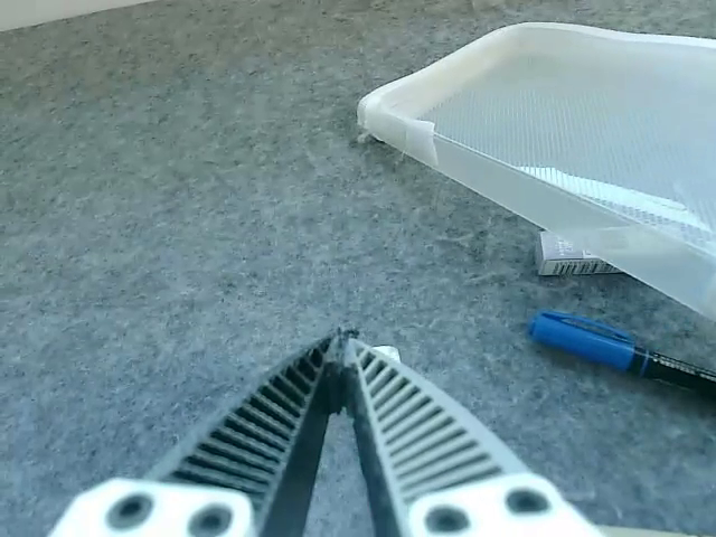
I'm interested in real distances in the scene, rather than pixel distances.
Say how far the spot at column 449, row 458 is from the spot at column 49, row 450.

214 millimeters

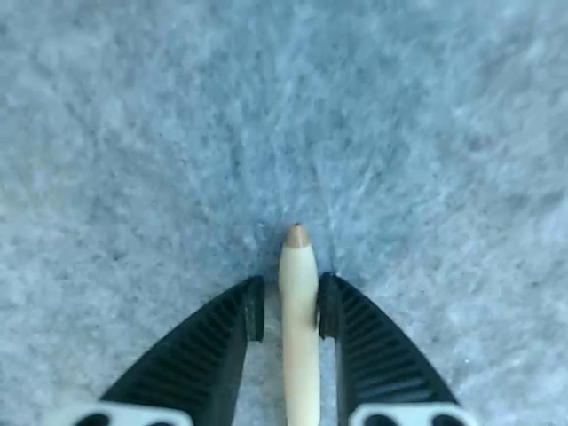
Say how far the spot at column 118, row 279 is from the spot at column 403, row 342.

80 millimeters

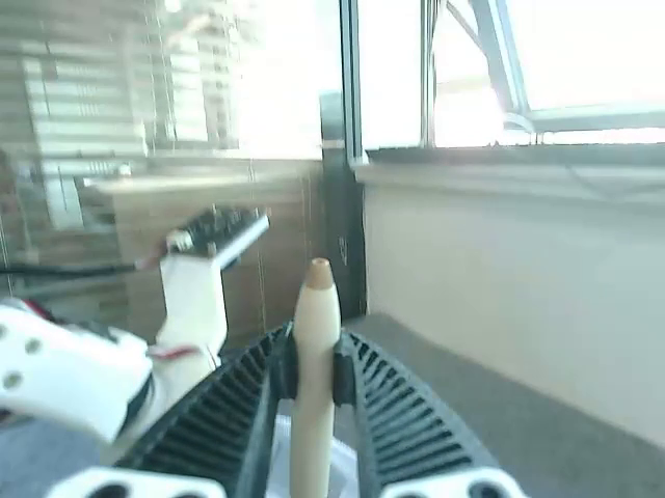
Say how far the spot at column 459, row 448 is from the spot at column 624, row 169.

397 millimeters

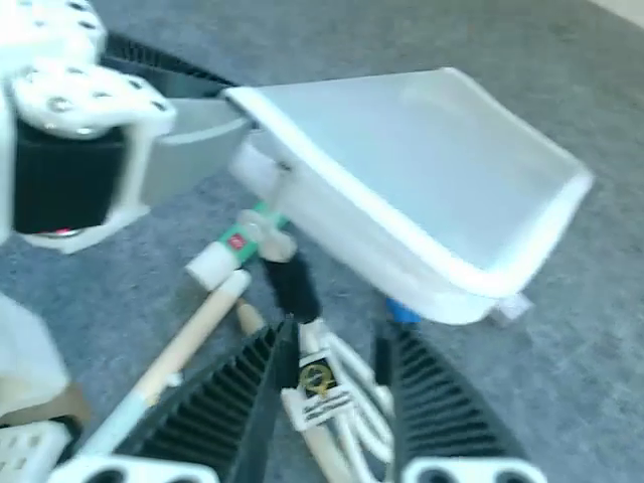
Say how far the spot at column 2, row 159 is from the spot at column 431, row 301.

121 millimeters

